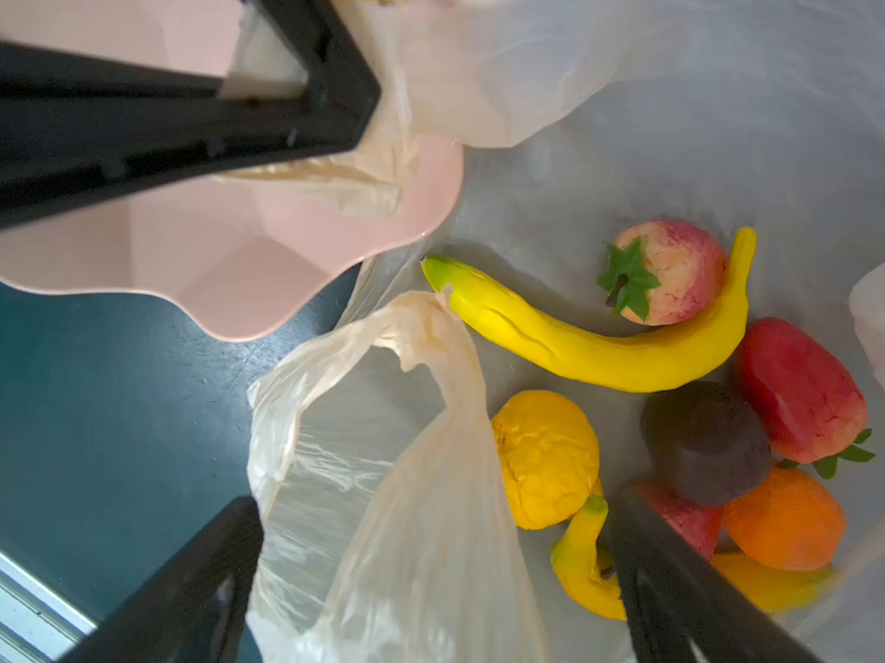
If the gripper were directly over the reddish fruit seen at x=799, y=388 but should be over the banana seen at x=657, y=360, which way should it shift to correct the error, left or right?
A: left
B: right
A
To approach the banana from its side facing away from the gripper, should you come in from the right or left, in the camera's view?
A: left
B: right
B
If the image centre were the origin and the x-axis pointed left, would the glossy pinkish scalloped plate seen at x=235, y=248's x value be negative or positive?
A: negative
B: positive
B
Someone who gets it wrong says the reddish fruit seen at x=799, y=388 is on which side of the gripper in the camera view, left or right?
A: left
B: right
A
